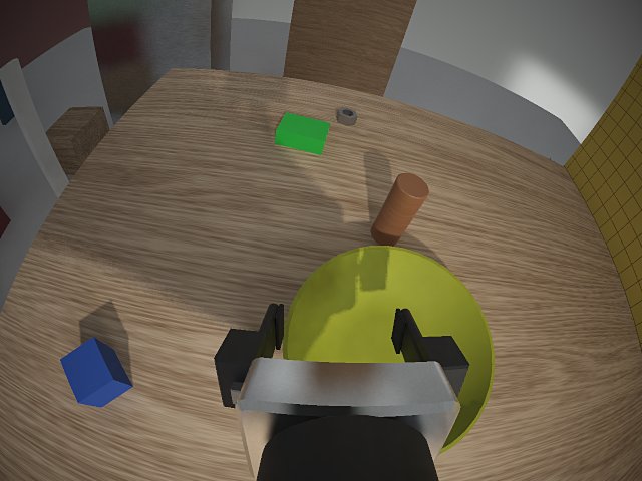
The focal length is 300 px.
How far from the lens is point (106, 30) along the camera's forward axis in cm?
105.1

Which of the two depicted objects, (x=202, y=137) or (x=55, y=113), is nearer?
(x=202, y=137)

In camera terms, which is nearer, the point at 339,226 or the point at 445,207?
the point at 339,226

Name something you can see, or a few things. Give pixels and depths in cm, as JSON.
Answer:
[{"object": "bowl", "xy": [364, 315], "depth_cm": 22.9}, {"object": "block", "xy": [95, 374], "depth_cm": 13.5}, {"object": "nut", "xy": [346, 119], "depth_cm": 37.6}, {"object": "cylinder", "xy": [399, 208], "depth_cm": 23.5}]

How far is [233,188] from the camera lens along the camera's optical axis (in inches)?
11.15

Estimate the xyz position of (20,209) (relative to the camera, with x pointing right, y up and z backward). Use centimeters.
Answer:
(-180.1, 18.3, -111.0)

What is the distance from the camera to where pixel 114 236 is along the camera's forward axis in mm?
227

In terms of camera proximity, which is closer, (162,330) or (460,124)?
(162,330)

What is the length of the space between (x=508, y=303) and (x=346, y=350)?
7.40 inches

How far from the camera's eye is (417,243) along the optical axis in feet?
0.942

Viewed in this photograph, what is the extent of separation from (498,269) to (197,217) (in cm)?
31.8

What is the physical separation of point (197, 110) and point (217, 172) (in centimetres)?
13.5

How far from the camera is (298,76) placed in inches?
75.17

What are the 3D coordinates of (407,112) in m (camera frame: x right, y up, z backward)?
(0.144, 0.213, -0.447)

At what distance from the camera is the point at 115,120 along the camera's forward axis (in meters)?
1.579

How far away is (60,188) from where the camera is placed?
3.088ft

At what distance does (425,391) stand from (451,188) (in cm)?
32.4

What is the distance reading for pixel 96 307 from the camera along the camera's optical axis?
0.619 ft
